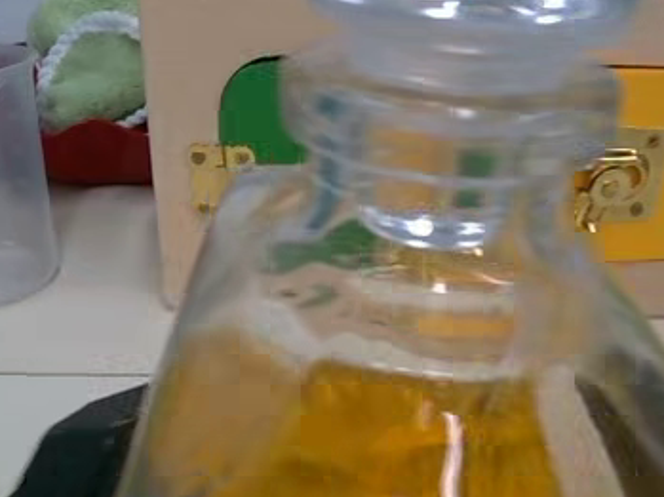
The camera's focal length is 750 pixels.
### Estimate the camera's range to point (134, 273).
335 millimetres

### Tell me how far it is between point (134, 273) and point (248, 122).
113 millimetres

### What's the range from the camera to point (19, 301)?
310 millimetres

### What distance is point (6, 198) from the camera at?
294 millimetres

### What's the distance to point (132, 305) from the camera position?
310 millimetres

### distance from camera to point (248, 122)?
256 millimetres

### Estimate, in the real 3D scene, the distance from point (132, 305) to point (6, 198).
63 millimetres

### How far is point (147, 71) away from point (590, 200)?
156 millimetres

